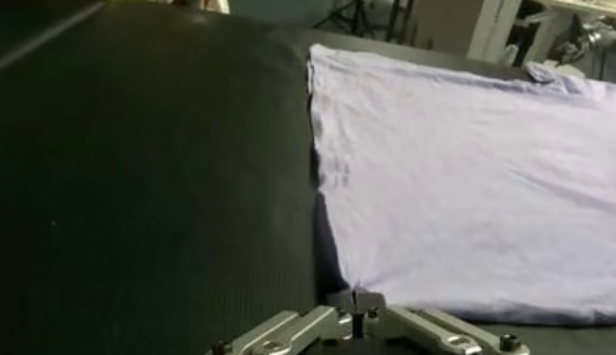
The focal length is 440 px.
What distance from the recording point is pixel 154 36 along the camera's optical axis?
1.681 feet

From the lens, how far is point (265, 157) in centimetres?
34.2

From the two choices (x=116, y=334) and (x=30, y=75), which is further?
(x=30, y=75)

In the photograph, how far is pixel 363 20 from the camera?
3.421 meters

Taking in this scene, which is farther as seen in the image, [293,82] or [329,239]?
[293,82]

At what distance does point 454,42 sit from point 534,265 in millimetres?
1311

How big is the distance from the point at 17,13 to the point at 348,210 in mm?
455

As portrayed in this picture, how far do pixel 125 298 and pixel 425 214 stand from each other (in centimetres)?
19.6

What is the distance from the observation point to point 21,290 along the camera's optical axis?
0.214 m

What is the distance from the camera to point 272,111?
0.406m

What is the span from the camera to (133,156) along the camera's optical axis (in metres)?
0.319

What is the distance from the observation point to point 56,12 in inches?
20.68

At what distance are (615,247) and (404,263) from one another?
0.166m

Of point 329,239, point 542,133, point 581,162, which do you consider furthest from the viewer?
point 542,133

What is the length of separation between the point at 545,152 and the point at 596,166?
0.051m

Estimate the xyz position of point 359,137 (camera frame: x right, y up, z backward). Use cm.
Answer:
(4.6, 3.5, -38.2)

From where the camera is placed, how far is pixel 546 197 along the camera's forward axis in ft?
1.122

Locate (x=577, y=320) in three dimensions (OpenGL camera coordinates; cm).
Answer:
(16.1, -8.5, -24.5)

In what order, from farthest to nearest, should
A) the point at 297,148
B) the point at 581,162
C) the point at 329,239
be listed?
the point at 581,162, the point at 297,148, the point at 329,239

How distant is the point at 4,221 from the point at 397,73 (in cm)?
41.7

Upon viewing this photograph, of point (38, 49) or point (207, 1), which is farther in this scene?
point (207, 1)

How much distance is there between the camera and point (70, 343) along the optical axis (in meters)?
0.194

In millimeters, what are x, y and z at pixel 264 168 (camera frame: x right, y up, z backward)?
(-32, 7, -330)
